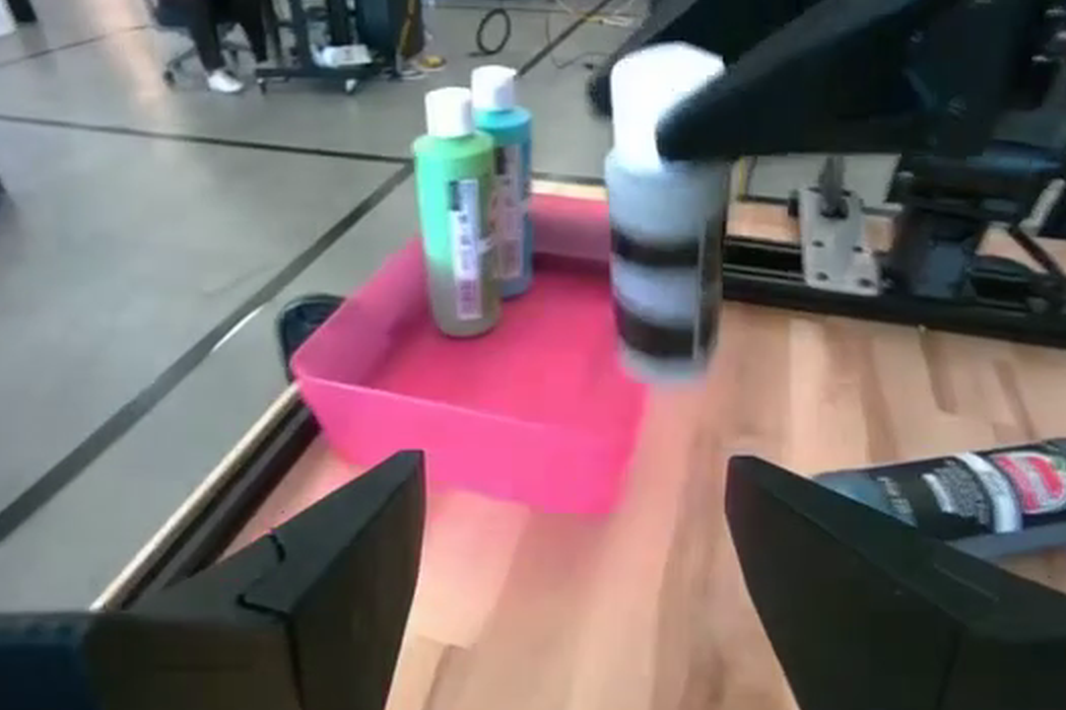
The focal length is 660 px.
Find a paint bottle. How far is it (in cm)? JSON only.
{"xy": [455, 149], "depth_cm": 39.5}
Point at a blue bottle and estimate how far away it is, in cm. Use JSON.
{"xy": [500, 116], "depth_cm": 43.5}
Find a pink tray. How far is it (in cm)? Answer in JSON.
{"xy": [514, 400], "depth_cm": 42.1}
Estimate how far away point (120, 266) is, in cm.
225.3
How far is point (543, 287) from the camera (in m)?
0.52
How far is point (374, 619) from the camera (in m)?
0.08
